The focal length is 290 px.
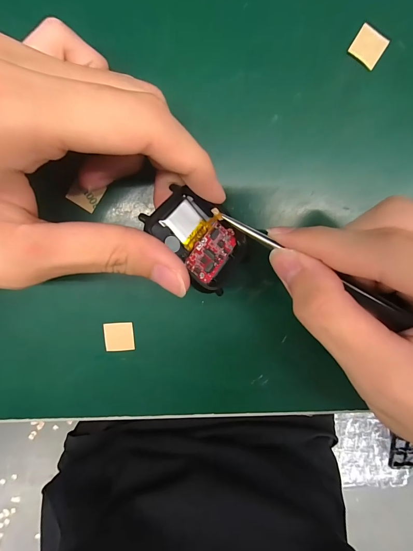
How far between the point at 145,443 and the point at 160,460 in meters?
0.03

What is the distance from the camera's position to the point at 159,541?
0.25m

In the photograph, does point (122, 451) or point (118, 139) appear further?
point (122, 451)

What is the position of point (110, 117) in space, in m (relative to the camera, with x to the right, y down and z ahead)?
(-0.029, -0.048, 0.088)

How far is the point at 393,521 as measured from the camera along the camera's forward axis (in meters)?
0.39

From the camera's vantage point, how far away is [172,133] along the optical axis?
0.10 m

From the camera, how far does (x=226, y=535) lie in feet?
0.89

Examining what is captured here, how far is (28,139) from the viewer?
8.0 centimetres

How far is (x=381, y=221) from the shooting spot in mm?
110

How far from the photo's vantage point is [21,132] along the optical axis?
0.08 m

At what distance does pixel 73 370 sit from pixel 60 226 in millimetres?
91

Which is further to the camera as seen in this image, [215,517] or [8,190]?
[215,517]

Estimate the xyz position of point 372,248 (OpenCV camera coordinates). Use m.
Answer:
(0.058, -0.009, 0.101)

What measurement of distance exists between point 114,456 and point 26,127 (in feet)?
1.13

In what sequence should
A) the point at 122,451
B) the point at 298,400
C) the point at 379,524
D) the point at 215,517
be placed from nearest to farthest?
the point at 298,400, the point at 215,517, the point at 122,451, the point at 379,524

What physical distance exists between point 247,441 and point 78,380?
26.3 centimetres

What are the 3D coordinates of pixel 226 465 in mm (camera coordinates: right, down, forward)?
(23, 210, 321)

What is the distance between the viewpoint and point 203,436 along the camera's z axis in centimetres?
34.4

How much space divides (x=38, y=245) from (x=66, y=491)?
0.34m

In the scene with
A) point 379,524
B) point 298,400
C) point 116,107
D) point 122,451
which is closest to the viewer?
point 116,107

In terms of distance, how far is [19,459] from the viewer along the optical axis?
3.210 ft

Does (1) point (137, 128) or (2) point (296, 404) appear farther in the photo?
(2) point (296, 404)

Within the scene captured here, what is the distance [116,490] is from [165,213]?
12.14 inches
